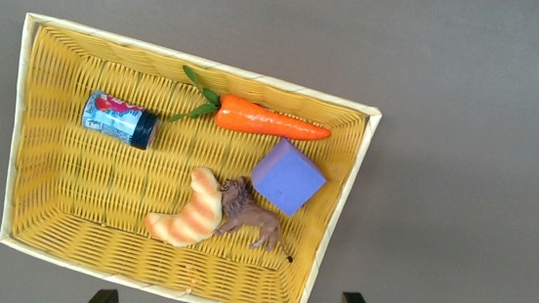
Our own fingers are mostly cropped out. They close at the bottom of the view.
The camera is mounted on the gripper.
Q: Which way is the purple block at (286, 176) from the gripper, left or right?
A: Relative to the gripper, the purple block at (286, 176) is on the right.
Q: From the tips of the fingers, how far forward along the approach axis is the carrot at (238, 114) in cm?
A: Along where the gripper points, the separation between its tips and the carrot at (238, 114) is 29.1 centimetres.
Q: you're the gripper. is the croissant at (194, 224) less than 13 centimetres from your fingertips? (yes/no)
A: No
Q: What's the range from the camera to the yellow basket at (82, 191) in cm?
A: From the viewpoint of this photo, the yellow basket at (82, 191) is 50.4 centimetres away.
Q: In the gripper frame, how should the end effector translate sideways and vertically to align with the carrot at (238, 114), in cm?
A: The in-plane displacement from the gripper axis to the carrot at (238, 114) amounts to 1.0 centimetres left and 8.3 centimetres up.
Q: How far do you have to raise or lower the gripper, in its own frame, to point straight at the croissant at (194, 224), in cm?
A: The gripper's vertical error to the croissant at (194, 224), expressed in its own frame, is 5.4 centimetres down.
